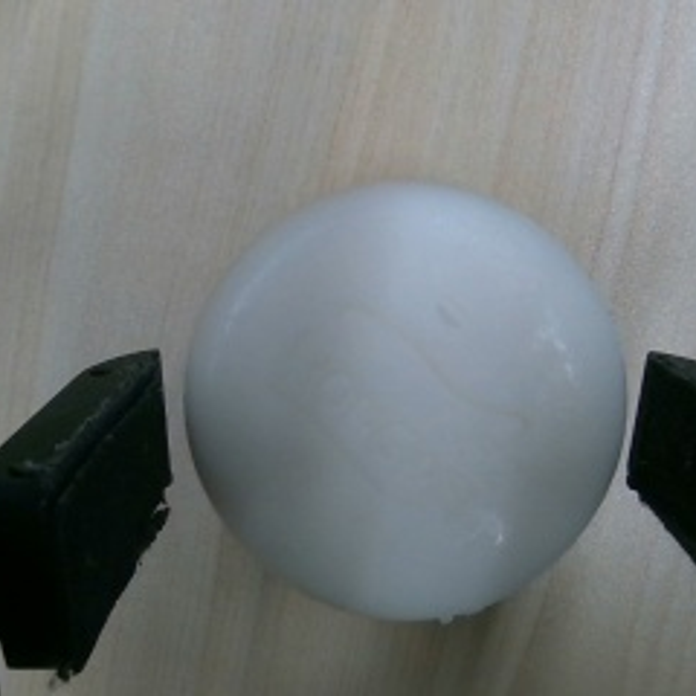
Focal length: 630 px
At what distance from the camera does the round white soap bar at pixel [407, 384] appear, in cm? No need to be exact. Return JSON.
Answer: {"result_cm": 9}
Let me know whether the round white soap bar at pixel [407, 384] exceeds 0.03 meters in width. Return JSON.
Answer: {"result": true}
